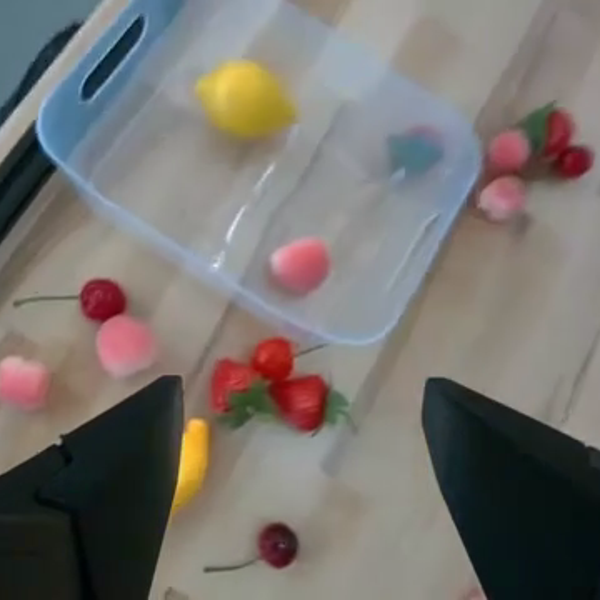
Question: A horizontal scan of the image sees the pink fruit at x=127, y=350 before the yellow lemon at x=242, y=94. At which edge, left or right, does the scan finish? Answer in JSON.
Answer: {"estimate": "right"}

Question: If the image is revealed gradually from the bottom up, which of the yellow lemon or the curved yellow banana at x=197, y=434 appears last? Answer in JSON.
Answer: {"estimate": "the yellow lemon"}

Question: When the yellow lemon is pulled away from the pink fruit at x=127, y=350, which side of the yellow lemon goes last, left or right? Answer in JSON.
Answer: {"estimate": "left"}

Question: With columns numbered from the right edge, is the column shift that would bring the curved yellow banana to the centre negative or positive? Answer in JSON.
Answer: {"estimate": "negative"}

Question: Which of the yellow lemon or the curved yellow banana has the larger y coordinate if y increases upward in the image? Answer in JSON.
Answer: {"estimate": "the yellow lemon"}

